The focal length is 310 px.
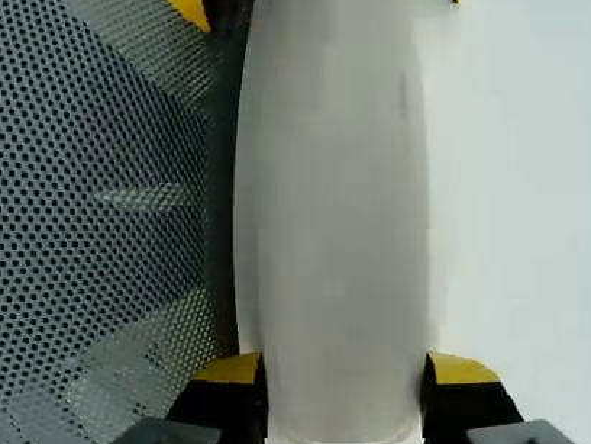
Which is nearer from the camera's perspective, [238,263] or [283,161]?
[283,161]

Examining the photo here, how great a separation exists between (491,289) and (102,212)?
164 millimetres

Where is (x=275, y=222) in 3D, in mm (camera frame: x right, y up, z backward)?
(-6, 0, -100)

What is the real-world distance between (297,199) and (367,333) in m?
0.048

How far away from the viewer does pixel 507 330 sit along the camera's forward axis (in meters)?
0.110

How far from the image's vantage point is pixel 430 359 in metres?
0.093

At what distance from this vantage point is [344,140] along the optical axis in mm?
94

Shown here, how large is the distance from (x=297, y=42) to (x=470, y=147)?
8.3 centimetres

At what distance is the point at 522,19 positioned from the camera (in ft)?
0.348

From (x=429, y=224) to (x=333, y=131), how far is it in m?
0.055

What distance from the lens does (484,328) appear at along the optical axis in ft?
0.367

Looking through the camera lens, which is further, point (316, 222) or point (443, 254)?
point (443, 254)

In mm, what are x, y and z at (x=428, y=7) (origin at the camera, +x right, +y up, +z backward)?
(62, 108, -115)

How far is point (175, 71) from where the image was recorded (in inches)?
4.87

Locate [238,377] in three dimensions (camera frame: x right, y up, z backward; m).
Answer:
(-0.019, -0.049, -0.087)

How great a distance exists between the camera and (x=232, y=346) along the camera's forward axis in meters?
0.136

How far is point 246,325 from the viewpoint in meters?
0.127

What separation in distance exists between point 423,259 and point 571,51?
159 millimetres

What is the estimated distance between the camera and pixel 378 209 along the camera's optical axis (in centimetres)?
9.4

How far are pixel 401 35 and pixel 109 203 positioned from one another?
131 millimetres

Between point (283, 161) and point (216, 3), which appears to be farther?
point (216, 3)
